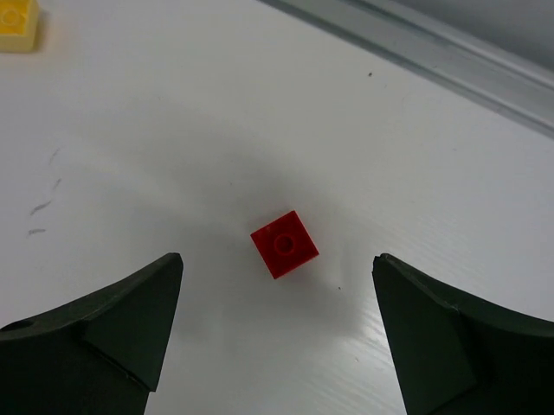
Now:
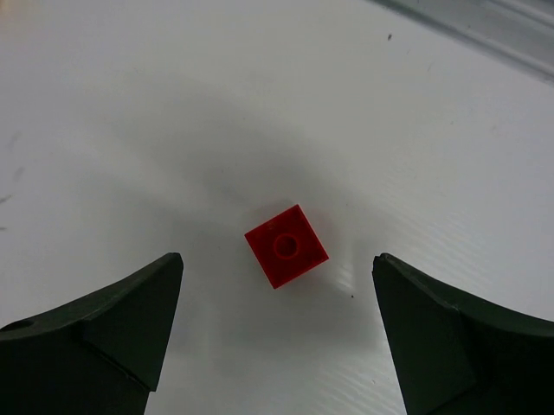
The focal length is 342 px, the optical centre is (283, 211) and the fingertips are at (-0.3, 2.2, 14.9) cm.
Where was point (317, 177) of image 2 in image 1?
[309, 189]
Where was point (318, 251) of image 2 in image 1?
[311, 248]
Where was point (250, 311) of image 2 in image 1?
[252, 299]
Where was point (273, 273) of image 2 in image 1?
[273, 266]
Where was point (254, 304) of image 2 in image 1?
[255, 293]
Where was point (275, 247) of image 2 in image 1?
[275, 245]
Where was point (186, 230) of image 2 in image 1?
[197, 233]
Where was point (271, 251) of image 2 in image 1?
[272, 248]
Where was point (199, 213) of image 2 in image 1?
[209, 218]
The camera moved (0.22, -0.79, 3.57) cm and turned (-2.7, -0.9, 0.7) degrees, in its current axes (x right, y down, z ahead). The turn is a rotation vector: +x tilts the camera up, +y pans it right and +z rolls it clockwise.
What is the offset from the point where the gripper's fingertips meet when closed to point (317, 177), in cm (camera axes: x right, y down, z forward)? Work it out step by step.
Same point in image 1: (309, 189)
Lens distortion: small
Without the rotation = (309, 189) rotated by (2.7, 0.9, -0.7) degrees = (314, 172)
Disparity in y = 172 − 177 = -5 px, too small to triangulate
Estimated depth ≈ 19.2 cm
Right of the camera = (x − centre x) × depth / focal length = (317 − 283) × 19.2 / 342 = 1.9 cm
Down from the camera = (y − centre y) × depth / focal length = (177 − 211) × 19.2 / 342 = -1.9 cm
From the fingertips = (right, down, depth) − fingertips = (1.9, -1.9, 19.2) − (-0.3, 2.2, 14.9) = (2.2, -4.1, 4.3) cm
If I closed now, would that point be between the fingertips? no
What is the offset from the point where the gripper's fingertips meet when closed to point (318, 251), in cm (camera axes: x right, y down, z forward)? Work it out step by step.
Same point in image 1: (311, 248)
Lens distortion: small
Without the rotation = (311, 248) rotated by (2.7, 0.9, -0.7) degrees = (317, 231)
Disparity in y = 231 − 251 = -20 px
Pixels from centre = 231 − 211 = 20 px
Depth = (focal length × move down − pixels from centre × move ahead) / disparity = (342 × (-0.79) − 20 × 3.57) / (-20) = (-270.18 − 71.4) / (-20) = -341.58 / (-20) = 17.1 cm
Right of the camera = (x − centre x) × depth / focal length = (318 − 283) × 17.1 / 342 = 1.8 cm
Down from the camera = (y − centre y) × depth / focal length = (251 − 211) × 17.1 / 342 = 2.0 cm
From the fingertips = (right, down, depth) − fingertips = (1.8, 2.0, 17.1) − (-0.3, 2.2, 14.9) = (2.1, -0.2, 2.2) cm
If I closed now, would that point be between the fingertips? no
